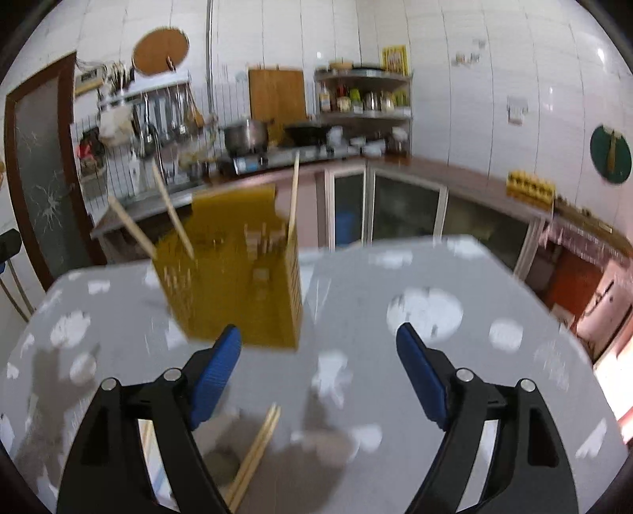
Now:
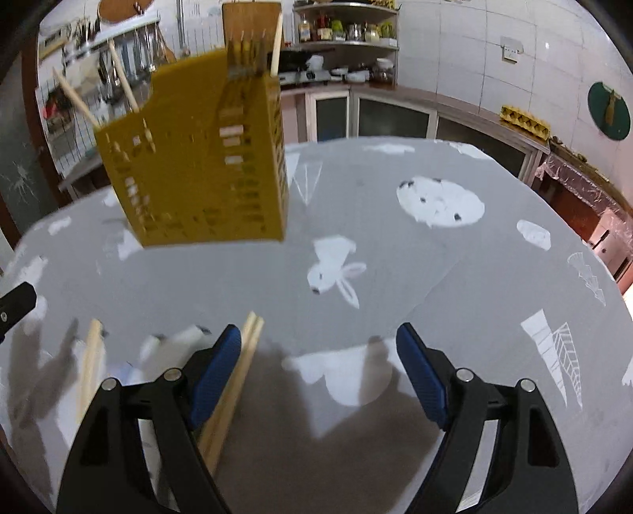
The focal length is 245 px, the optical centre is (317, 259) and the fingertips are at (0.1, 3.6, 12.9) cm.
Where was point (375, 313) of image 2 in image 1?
[361, 411]
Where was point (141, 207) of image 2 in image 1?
[185, 306]
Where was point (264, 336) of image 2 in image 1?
[281, 421]
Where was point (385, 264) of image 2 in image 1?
[368, 375]
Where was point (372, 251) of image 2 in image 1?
[359, 364]
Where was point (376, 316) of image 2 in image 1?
[361, 414]
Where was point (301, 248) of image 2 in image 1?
[309, 359]
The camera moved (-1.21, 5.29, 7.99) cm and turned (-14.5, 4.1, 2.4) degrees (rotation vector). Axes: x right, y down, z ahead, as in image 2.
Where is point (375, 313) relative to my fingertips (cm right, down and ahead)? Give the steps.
Same point in image 1: (361, 411)
Lens distortion: too large to triangulate
Depth by eye ≈ 14.8 cm
Right of the camera ≈ 3.6 cm
Down from the camera ≈ 3.4 cm
Offset = (right, down, depth) - fingertips = (3.6, 3.4, 14.8) - (0.1, 3.6, 12.9) = (3.5, -0.2, 1.9) cm
If I closed now, would that point be between the fingertips? no
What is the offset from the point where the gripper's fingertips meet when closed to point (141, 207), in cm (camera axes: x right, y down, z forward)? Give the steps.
Same point in image 1: (185, 306)
Lens distortion: too large to triangulate
Depth by eye ≈ 17.0 cm
Right of the camera ≈ -15.5 cm
Down from the camera ≈ -4.6 cm
Offset = (right, down, depth) - fingertips = (-15.5, -4.6, 17.0) - (0.1, 3.6, 12.9) = (-15.6, -8.2, 4.1) cm
If I closed now, would that point be between the fingertips? no
